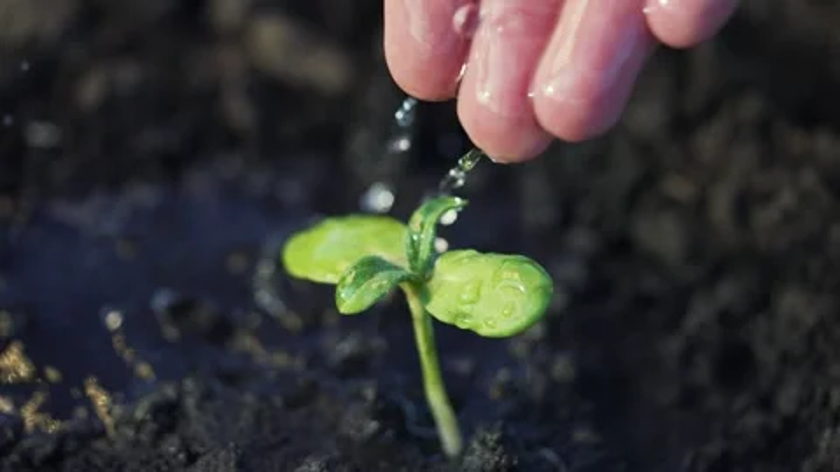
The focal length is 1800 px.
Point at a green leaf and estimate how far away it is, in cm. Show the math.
Pixel: (489, 292)
Endpoints: (427, 287), (550, 296)
Apparent span = √((550 − 427)² + (296 − 287)²) = 123 px
Real span ≈ 2.0 cm
Distance = focal length × real span / apparent span = 1800 × 2.0 / 123 = 29.3 cm
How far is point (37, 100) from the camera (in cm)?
44.4
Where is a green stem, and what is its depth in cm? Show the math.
Pixel: (433, 374)
Endpoints: (410, 284), (454, 455)
Apparent span = √((454 − 410)² + (455 − 284)²) = 177 px
Real span ≈ 3.2 cm
Distance = focal length × real span / apparent span = 1800 × 3.2 / 177 = 32.5 cm
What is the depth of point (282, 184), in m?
0.45
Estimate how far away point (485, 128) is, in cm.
30.5
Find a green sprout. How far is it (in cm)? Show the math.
Pixel: (422, 284)
Endpoints: (303, 231), (524, 329)
Apparent span = √((524 − 303)² + (329 − 231)²) = 242 px
Real span ≈ 4.1 cm
Distance = focal length × real span / apparent span = 1800 × 4.1 / 242 = 30.5 cm
